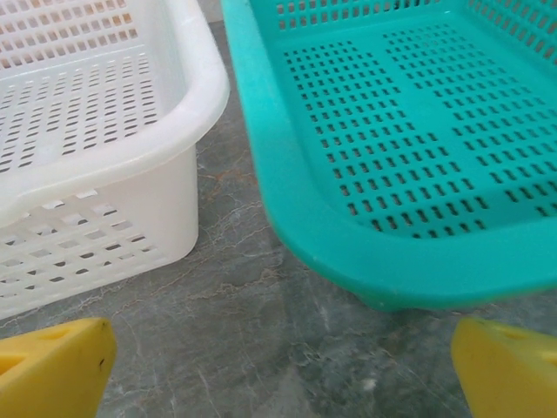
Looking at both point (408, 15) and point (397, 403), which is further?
point (408, 15)

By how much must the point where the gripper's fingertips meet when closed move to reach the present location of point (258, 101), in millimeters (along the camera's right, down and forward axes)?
(-8, -67, 9)

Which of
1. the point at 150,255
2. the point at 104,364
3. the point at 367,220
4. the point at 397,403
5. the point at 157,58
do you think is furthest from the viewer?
the point at 157,58

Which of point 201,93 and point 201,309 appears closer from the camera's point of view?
point 201,93

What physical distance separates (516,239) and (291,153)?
2.04 inches

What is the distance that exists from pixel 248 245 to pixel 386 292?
0.136 meters

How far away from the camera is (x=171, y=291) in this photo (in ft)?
0.591

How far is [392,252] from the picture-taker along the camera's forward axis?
0.215 ft

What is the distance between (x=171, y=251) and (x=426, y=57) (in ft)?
0.890

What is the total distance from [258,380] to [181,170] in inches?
3.83

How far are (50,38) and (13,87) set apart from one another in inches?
2.33

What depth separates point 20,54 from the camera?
326 millimetres

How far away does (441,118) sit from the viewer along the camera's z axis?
9.68 inches

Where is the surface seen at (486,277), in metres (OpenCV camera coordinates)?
(0.038, 0.013, 0.062)

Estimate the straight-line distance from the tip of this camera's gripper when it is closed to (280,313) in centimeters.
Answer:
7.6

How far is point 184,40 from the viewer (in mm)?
134

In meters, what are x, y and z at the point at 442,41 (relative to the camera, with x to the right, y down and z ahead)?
(0.151, -0.155, 0.318)

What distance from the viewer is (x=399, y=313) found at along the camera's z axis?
16.2cm

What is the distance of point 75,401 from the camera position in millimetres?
78

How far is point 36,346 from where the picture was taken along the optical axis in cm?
7.3

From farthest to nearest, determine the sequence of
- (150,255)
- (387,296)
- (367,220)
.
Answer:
(367,220)
(150,255)
(387,296)

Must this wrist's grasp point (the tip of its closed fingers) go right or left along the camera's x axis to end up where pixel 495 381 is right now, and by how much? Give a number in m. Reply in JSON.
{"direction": "right", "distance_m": 0.048}

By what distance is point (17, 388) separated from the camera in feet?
0.204

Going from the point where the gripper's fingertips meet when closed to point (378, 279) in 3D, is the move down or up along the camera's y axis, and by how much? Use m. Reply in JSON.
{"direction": "up", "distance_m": 0.021}

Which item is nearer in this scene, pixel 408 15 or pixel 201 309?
pixel 201 309

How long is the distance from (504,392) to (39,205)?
11.9 cm

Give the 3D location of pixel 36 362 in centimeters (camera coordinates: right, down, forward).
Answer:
(-4.9, 3.1, 6.7)
